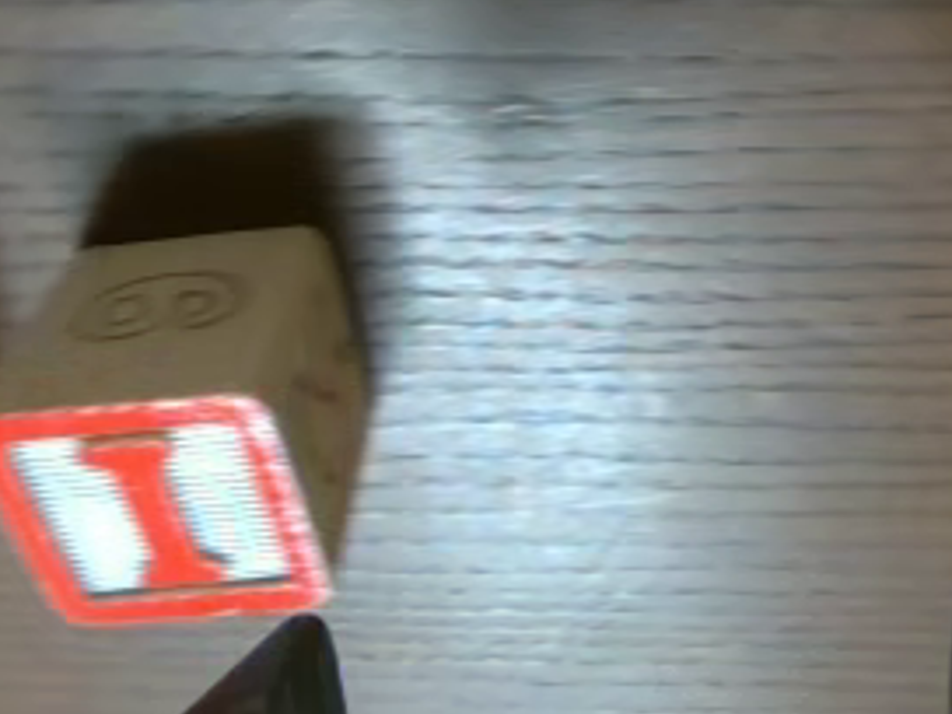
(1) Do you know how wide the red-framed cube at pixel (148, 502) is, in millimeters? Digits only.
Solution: 30
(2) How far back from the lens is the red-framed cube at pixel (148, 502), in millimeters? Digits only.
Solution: 110
